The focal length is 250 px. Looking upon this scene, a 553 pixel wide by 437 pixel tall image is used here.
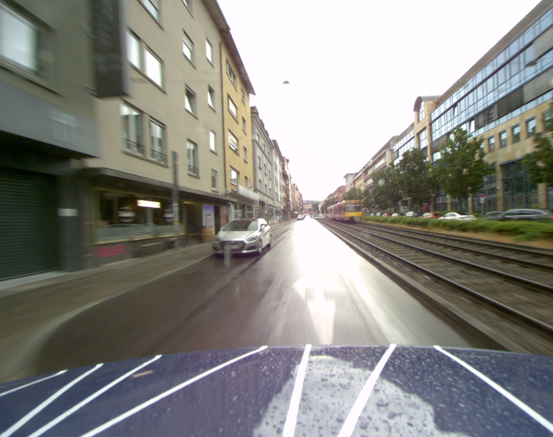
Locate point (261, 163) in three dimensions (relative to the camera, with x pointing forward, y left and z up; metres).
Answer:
(34.14, 1.68, 7.33)

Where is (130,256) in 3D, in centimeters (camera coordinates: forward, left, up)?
(988, 518, -139)

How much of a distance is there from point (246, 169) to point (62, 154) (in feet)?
63.3

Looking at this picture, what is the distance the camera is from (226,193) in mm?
18276

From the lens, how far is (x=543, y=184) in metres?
15.6

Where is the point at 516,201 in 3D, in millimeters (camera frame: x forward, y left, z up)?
(21780, -23800, 1718)

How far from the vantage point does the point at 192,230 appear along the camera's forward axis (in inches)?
607

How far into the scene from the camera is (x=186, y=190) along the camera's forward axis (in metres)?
12.2

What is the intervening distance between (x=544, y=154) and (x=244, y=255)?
22133mm

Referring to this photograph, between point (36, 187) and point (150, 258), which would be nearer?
point (36, 187)

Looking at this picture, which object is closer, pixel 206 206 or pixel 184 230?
pixel 184 230

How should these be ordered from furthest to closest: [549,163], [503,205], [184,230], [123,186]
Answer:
[503,205] > [549,163] > [184,230] > [123,186]

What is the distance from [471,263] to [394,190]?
44744 millimetres

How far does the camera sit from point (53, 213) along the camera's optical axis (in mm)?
7496

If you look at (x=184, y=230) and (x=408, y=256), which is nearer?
(x=408, y=256)

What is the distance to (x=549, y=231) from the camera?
801 centimetres

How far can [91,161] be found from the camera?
762 cm

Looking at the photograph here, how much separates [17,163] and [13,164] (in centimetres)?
8

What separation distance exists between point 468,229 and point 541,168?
938 centimetres

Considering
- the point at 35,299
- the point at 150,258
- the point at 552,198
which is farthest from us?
the point at 552,198

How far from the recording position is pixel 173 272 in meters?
8.06

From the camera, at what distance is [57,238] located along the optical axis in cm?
748

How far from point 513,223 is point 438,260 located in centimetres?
562
